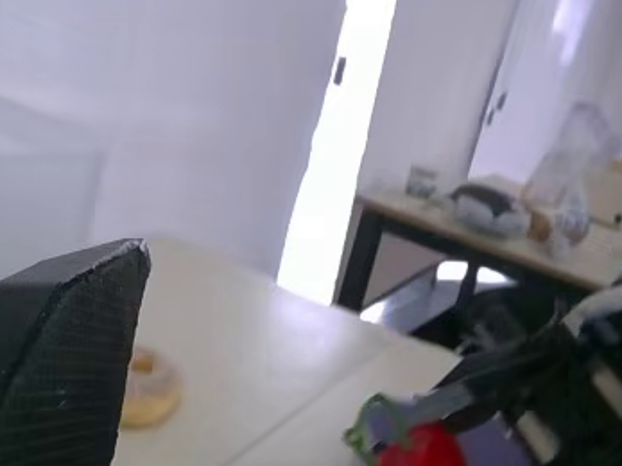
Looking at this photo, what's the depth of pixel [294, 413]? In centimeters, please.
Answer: 62.7cm
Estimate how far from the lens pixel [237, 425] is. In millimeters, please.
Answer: 588mm
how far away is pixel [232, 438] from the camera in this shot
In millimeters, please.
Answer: 570mm
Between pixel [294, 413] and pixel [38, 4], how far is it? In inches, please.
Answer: 22.7in
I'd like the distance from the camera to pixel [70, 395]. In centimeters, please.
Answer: 7.3cm
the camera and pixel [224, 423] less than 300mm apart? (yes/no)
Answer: no
